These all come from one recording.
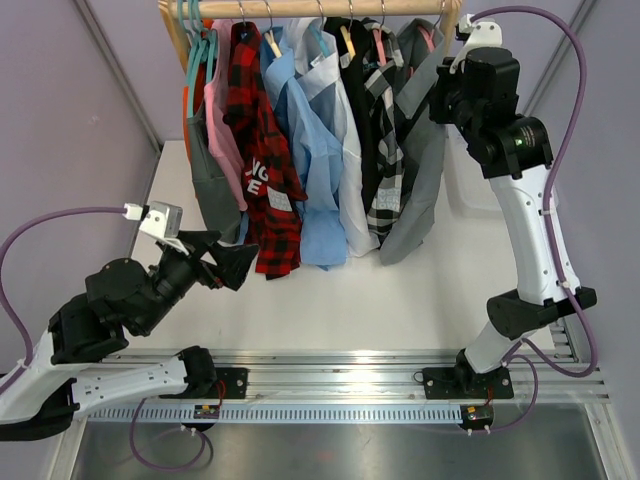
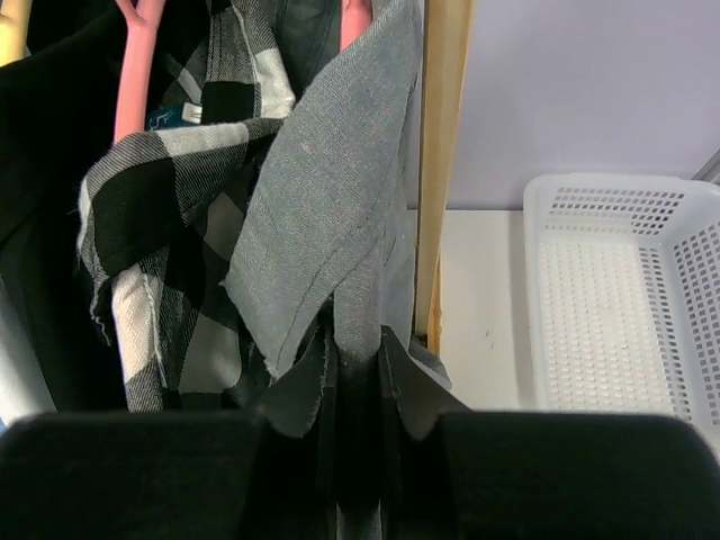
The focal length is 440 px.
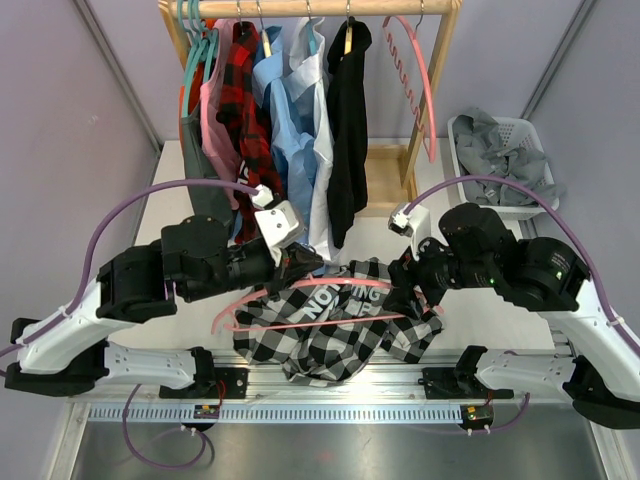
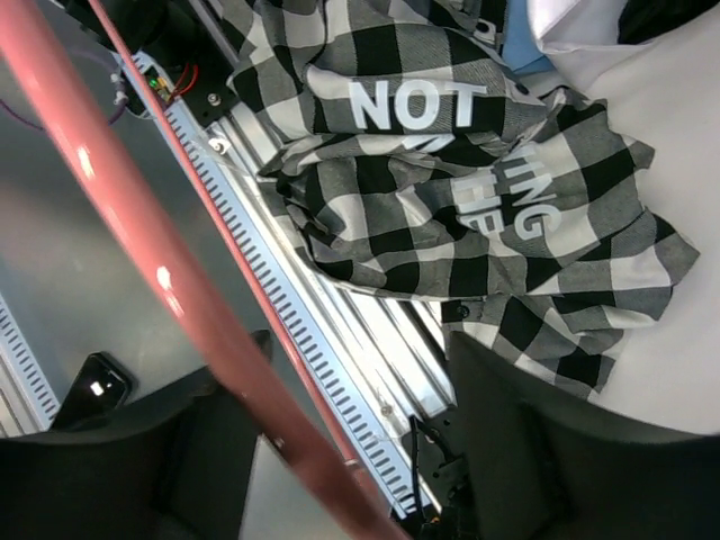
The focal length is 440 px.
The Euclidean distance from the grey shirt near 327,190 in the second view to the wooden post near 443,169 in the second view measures 12.1 cm.
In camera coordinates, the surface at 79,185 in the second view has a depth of 19.0 cm.
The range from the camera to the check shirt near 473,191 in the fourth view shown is 38.2 cm.
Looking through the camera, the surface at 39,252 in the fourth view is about 58.4 cm away.
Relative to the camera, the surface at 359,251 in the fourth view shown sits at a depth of 38.4 cm.
